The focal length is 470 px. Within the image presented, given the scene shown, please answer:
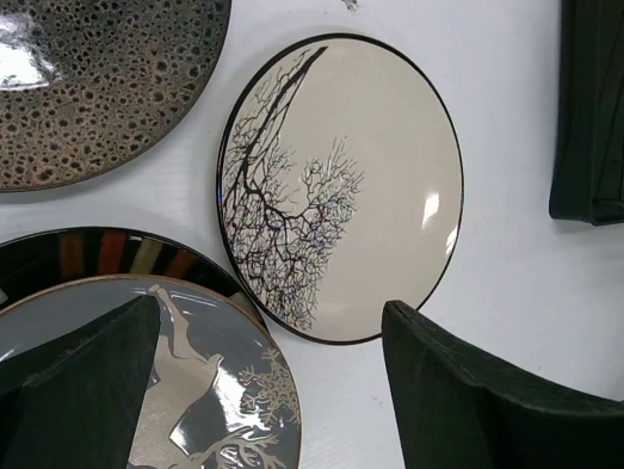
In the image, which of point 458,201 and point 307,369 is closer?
point 307,369

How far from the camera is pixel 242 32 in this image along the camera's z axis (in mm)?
297

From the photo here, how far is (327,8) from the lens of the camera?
331 mm

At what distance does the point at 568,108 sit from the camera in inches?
18.74

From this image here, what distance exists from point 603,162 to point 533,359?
0.21m

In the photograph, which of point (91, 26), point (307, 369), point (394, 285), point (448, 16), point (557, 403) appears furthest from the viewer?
point (448, 16)

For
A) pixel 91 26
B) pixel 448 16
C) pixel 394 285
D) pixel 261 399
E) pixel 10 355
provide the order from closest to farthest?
pixel 10 355
pixel 91 26
pixel 261 399
pixel 394 285
pixel 448 16

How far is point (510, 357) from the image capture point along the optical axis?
1.570ft

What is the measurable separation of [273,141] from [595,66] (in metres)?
0.33

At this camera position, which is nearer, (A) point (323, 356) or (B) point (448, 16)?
(A) point (323, 356)

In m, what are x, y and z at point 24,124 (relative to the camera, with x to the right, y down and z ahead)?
(-0.142, -0.054, 0.223)

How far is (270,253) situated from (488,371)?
22.3 centimetres

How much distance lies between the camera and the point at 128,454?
0.393 ft

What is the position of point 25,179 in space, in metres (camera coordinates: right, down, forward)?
(-0.138, -0.027, 0.217)

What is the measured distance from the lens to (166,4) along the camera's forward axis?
258 mm

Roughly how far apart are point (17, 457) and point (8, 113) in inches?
8.07

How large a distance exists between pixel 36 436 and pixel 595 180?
529 mm

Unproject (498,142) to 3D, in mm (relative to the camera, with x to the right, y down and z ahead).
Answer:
(172, -84, 443)

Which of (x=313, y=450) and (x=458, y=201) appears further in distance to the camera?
(x=458, y=201)

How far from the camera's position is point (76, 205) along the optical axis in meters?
0.25

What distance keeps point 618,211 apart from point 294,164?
1.230ft

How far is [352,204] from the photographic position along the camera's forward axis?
1.129ft

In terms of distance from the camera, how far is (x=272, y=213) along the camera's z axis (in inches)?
12.01
